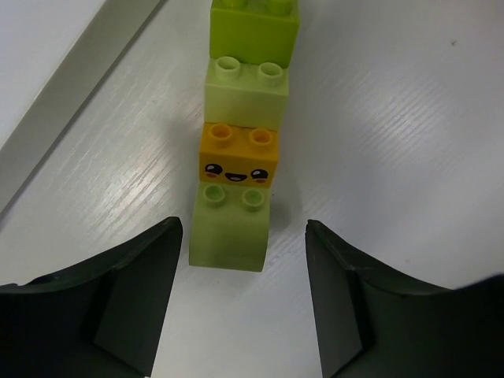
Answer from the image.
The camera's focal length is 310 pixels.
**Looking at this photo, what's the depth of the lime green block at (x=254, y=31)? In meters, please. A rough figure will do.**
Approximately 0.11 m.

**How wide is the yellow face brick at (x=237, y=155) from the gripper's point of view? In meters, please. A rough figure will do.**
Approximately 0.03 m.

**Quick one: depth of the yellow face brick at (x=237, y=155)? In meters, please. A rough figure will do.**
Approximately 0.12 m.

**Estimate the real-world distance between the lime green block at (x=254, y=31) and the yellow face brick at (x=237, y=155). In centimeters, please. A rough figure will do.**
Approximately 5 cm.

